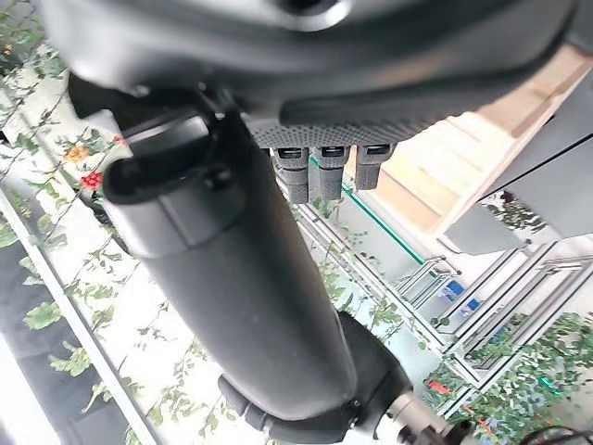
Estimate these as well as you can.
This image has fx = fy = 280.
Is pixel <421, 336> located more distant from the camera compared to pixel <302, 242>?
[A] No
[B] Yes
=> [B] Yes
Work out how far pixel <189, 29> is from the camera's viewpoint.
[A] 2.5 inches
[B] 1.7 inches
=> [B] 1.7 inches
Please give distance of pixel <231, 166> from pixel <201, 222>.
[A] 1.0 inches
[B] 2.0 inches
[C] 0.5 inches
=> [C] 0.5 inches
